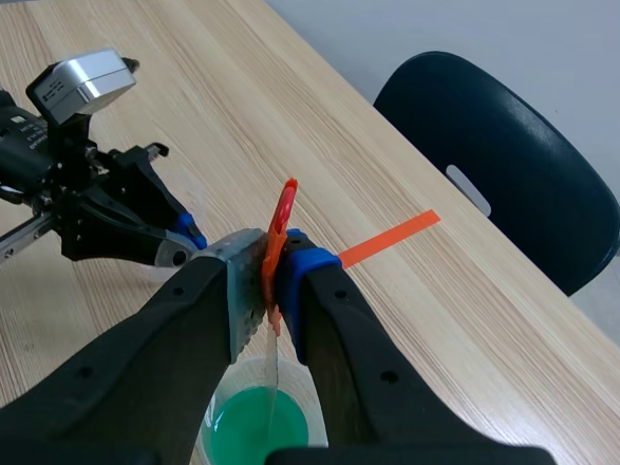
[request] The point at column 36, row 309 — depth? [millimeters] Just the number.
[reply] 386
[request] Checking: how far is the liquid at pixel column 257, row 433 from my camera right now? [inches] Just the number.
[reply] 13
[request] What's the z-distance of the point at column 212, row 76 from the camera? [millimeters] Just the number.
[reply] 632
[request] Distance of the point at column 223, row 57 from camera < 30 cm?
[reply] no
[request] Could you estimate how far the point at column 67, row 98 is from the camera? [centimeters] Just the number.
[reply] 23
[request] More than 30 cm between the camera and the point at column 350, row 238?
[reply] yes
